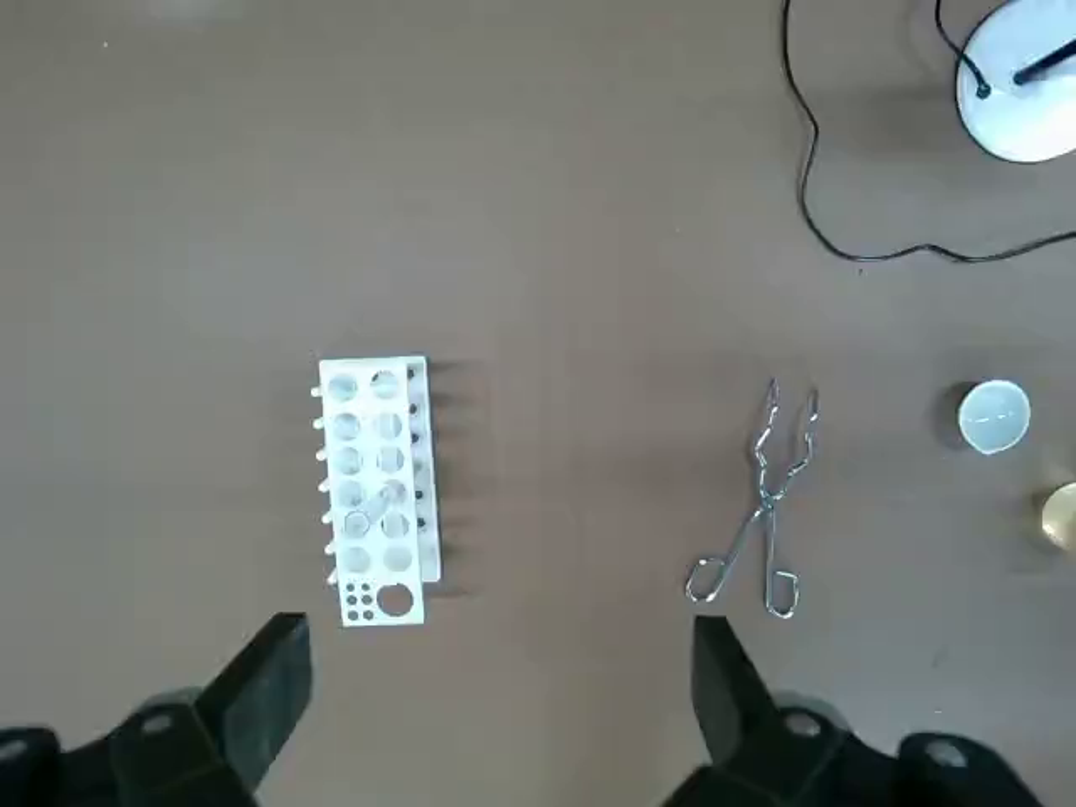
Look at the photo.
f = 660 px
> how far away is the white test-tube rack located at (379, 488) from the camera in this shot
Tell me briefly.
The white test-tube rack located at (379, 488) is at a depth of 21.1 inches.
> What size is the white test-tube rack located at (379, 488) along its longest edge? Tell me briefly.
Measured end to end, the white test-tube rack located at (379, 488) is approximately 8.8 inches.
